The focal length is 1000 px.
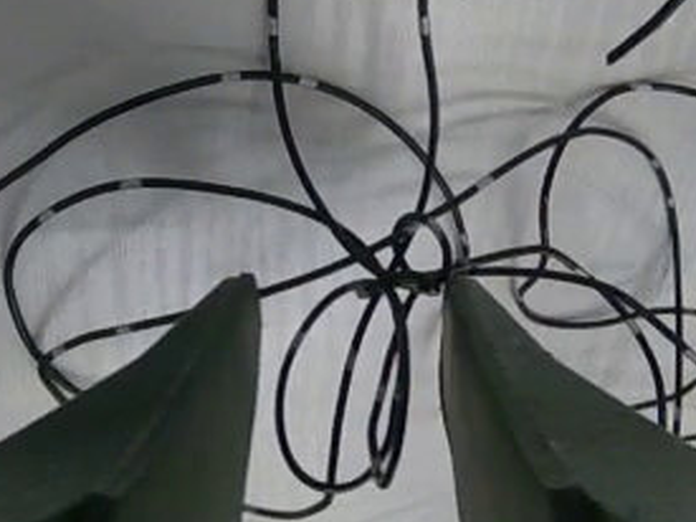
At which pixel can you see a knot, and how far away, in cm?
(401,244), 18.0 cm

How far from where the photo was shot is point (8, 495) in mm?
71

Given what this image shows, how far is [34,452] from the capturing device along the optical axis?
8.4cm

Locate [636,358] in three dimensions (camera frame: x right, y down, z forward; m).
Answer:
(0.063, 0.022, 0.222)

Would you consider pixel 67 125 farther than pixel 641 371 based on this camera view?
No

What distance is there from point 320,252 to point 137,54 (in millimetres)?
51

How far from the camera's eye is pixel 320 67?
0.152m

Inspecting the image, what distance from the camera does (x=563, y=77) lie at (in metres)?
0.167

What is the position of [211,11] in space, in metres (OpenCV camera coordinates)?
(-0.021, -0.036, 0.141)

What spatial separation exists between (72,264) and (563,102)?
0.088 metres

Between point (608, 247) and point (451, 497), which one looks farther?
point (451, 497)

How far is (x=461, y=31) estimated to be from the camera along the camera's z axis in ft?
0.511

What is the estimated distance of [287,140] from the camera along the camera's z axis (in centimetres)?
15.9

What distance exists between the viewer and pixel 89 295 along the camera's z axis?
0.167 meters

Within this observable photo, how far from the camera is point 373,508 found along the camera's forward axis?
9.02 inches

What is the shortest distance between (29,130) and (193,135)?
0.97 inches

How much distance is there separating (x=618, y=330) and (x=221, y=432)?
0.123m
